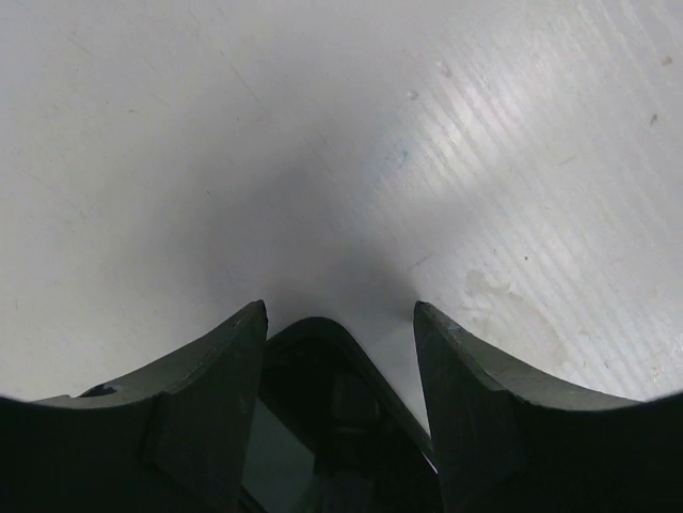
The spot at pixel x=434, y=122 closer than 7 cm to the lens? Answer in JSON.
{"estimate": false}
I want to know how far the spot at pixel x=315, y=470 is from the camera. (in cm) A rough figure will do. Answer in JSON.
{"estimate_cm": 16}
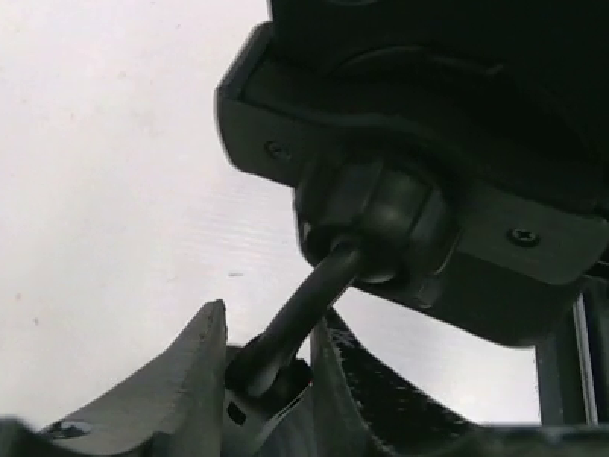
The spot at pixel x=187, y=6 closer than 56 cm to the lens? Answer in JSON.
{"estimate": true}
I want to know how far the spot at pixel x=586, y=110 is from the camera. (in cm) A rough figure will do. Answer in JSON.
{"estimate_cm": 10}
